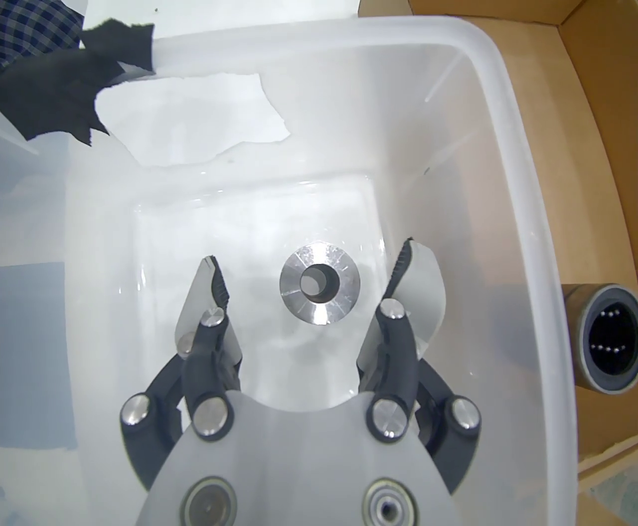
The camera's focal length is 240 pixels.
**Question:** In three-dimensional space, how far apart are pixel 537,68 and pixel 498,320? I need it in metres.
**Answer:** 0.248 metres

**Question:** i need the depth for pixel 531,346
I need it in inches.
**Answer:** 2.8 inches

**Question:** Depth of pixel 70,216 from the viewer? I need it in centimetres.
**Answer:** 14.0 centimetres

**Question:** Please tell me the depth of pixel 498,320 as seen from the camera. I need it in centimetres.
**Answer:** 8.3 centimetres

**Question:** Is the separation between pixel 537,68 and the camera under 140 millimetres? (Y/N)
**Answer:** N

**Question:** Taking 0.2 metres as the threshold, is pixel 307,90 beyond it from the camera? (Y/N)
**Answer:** N

